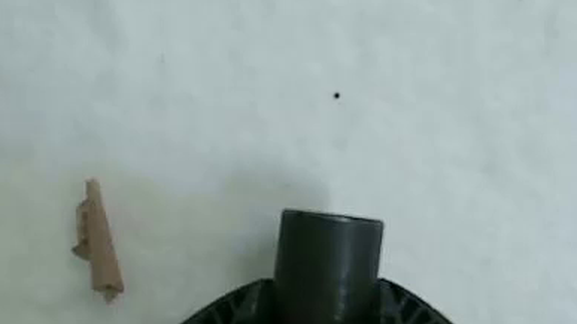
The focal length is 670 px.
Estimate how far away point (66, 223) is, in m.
0.125
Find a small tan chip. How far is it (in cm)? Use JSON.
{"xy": [100, 242], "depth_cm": 12.5}
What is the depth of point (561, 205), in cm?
13.4
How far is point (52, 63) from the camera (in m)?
0.122
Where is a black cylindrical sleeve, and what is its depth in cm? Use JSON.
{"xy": [328, 253], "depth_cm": 11.3}
